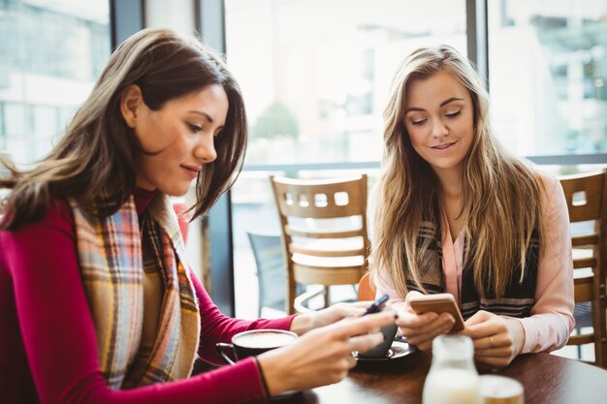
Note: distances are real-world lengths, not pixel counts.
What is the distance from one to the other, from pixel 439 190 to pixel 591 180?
860 millimetres

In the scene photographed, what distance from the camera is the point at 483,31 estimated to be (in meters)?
3.08

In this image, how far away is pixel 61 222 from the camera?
34.6 inches

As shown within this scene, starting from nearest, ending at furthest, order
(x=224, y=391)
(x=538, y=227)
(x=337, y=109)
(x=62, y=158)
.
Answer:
(x=224, y=391)
(x=62, y=158)
(x=538, y=227)
(x=337, y=109)

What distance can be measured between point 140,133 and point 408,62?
91cm

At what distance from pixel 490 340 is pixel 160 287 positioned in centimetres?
65

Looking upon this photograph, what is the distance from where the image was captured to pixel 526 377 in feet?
3.23

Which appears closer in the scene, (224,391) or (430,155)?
(224,391)

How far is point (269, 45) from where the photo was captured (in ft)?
13.8

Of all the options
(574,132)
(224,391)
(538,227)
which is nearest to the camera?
(224,391)

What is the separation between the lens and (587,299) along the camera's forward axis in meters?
2.28

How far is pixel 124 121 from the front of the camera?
102 cm

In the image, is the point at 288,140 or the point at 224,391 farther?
the point at 288,140

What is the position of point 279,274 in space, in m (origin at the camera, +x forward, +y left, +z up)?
(3.45, 0.15, -0.45)

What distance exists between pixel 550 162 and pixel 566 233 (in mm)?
1501

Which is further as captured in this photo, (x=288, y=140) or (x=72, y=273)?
(x=288, y=140)

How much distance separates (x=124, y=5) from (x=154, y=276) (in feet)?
6.88

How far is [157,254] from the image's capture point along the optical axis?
1142 mm

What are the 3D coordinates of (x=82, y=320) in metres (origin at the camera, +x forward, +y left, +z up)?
(0.82, 0.33, -0.17)

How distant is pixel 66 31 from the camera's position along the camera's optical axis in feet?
8.66

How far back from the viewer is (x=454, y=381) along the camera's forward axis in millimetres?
729

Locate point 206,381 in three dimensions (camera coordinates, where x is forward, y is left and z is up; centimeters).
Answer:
(81, 14, -26)

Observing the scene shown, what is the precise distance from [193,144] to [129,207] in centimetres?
17
